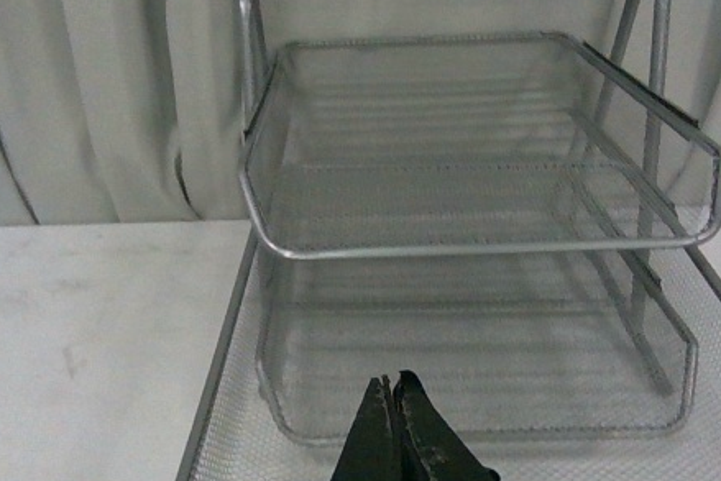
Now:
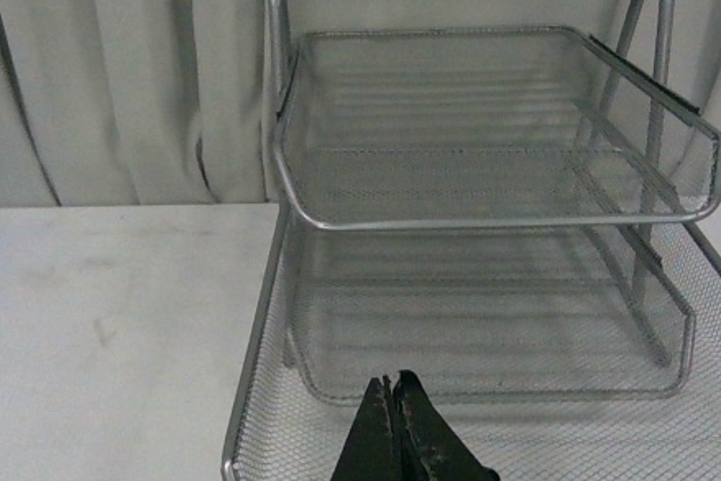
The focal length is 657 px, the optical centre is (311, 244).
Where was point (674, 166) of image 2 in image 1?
[672, 180]
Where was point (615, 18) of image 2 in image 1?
[609, 24]
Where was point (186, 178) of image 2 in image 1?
[166, 194]
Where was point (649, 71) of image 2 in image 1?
[645, 79]
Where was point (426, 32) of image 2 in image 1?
[411, 40]
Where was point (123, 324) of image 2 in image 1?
[95, 352]
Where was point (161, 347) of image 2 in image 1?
[133, 377]
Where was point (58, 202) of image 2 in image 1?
[35, 221]
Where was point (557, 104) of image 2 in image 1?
[551, 114]
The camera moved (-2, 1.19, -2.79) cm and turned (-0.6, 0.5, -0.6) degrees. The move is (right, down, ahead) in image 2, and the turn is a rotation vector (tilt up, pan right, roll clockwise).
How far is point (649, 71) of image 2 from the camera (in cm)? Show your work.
Same point in image 1: (645, 79)
Lens distortion: small
With the camera's turn undone = (645, 79) rotated by (0.6, -0.5, 0.6) degrees = (640, 76)
Disparity in x = 640 - 649 = -9 px, too small to triangulate
Depth ≈ 59.9 cm
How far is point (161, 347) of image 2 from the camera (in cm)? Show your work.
Same point in image 1: (133, 377)
Lens distortion: small
With the camera's turn undone = (133, 377) rotated by (0.6, -0.5, 0.6) degrees = (126, 368)
Disparity in x = 126 - 161 = -35 px
Pixels from centre = 126 - 311 = -185 px
Depth = (focal length * move right - pixels from centre * move ahead) / disparity = (657 * (-2) - (-185) * (-2.79)) / (-35) = (-1314 - 516.15) / (-35) = -1830.15 / (-35) = 52.3 cm
